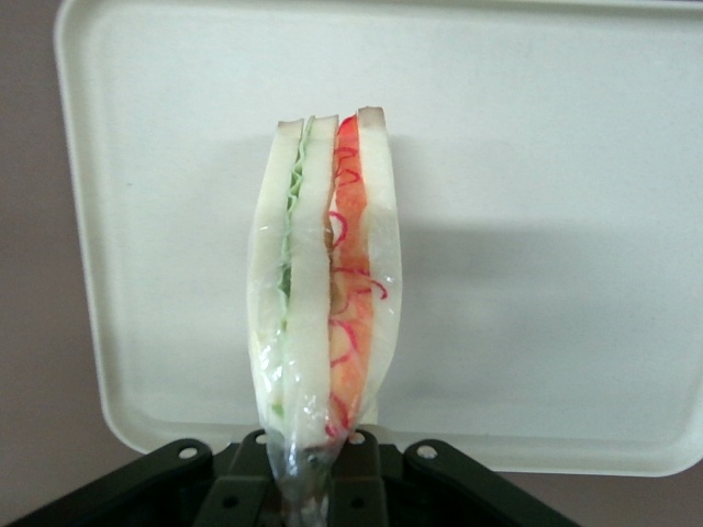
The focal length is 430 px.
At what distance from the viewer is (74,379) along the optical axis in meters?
0.267

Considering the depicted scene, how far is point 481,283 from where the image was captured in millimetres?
247

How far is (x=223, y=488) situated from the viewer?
0.091m

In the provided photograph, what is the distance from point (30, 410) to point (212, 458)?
0.779 feet

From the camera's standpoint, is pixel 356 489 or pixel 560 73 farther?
pixel 560 73

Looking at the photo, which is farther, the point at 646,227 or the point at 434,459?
the point at 646,227

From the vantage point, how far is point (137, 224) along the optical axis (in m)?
0.238

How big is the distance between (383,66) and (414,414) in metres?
0.205

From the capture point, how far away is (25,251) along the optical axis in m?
0.245

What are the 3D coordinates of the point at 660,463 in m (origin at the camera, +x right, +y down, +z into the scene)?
(0.201, 0.128, 0.278)

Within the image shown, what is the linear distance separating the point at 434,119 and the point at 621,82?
0.097 metres

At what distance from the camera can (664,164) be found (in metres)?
0.228

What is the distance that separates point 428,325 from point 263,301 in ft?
0.478

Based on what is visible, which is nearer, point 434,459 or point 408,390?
point 434,459

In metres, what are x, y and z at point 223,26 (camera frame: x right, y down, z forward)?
(-0.066, -0.121, 0.212)

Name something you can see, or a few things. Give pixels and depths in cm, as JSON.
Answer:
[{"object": "sandwich", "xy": [325, 296], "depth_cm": 12.8}, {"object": "cream tray", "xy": [527, 220], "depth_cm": 23.7}]

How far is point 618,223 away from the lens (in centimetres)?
23.6

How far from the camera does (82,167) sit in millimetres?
230
